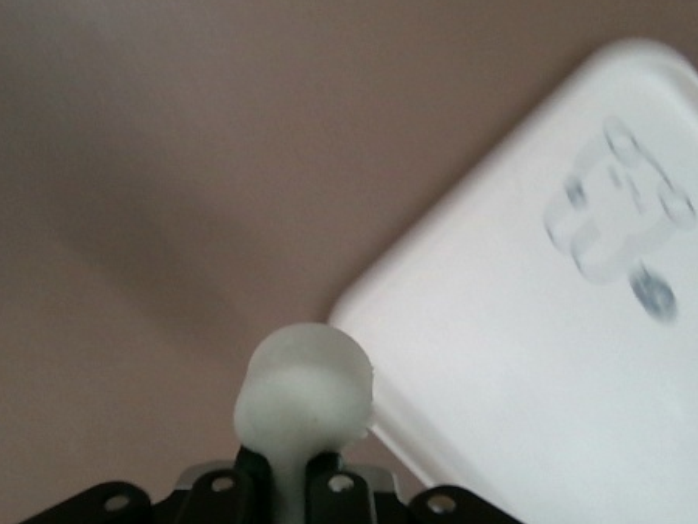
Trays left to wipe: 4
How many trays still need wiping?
There are 4 trays left to wipe.
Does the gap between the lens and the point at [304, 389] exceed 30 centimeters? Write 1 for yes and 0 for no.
0
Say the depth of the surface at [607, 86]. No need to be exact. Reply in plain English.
Maybe 28 centimeters.
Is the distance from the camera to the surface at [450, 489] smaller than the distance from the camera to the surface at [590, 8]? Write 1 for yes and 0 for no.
1
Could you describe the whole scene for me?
A white, tray-like object with rounded corners lies on a plain brownish surface, with a faint line drawing on it. At the bottom edge, black gripper parts with metal fasteners surround a pale, rounded shape. The view is a little blurry, and soft shadows fall across the surface.
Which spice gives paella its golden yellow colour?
Saffron
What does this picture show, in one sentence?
It shows a close view of a black gripper with a pale rounded shape at its middle, beside a white tray-like object on a brownish surface.
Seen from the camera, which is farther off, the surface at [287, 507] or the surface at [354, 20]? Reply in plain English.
The surface at [354, 20], I'd say.
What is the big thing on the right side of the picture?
A white tray-like object with rounded corners
